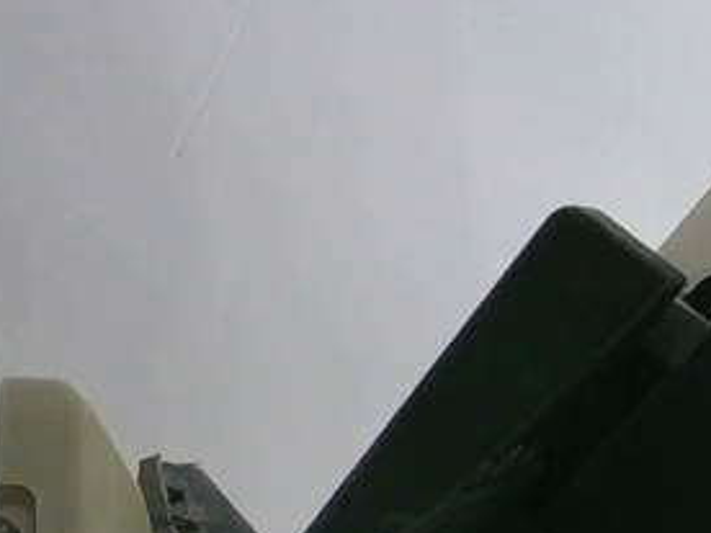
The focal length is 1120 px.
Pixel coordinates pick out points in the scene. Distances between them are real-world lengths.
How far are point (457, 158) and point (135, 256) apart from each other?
0.226 metres

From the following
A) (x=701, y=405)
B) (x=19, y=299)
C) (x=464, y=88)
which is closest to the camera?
(x=701, y=405)

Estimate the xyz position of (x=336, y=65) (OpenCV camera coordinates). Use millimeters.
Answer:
(-16, -130, 753)

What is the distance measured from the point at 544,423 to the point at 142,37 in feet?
1.897

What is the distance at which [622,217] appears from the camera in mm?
832

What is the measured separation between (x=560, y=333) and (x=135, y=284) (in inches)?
23.11

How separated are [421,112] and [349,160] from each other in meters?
0.056

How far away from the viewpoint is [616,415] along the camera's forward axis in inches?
7.83

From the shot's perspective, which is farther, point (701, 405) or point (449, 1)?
point (449, 1)

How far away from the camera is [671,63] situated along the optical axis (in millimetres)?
814

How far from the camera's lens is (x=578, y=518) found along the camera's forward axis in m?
0.199

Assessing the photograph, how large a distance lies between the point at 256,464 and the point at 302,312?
11.7 centimetres

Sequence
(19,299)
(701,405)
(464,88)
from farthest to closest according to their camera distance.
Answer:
(464,88) > (19,299) > (701,405)

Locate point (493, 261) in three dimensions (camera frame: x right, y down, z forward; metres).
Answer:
(0.089, -0.002, 0.813)

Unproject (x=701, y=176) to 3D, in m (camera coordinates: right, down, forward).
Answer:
(0.227, -0.059, 0.839)

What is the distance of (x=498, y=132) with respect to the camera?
793mm

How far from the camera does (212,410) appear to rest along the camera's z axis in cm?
78.5

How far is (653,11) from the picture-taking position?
0.803m

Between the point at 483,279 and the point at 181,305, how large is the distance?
0.689ft

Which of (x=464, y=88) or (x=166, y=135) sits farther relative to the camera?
(x=464, y=88)

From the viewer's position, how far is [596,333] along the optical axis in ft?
0.618

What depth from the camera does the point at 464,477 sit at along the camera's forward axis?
18.4 cm
